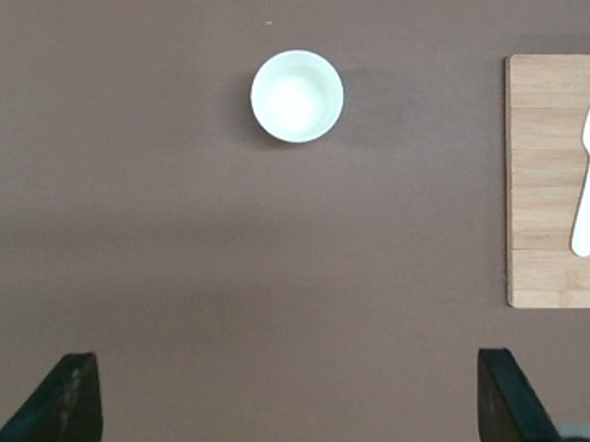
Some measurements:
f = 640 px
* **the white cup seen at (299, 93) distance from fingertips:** 15.9 inches
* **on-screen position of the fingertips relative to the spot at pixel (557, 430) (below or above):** above
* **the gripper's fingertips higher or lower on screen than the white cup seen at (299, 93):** lower
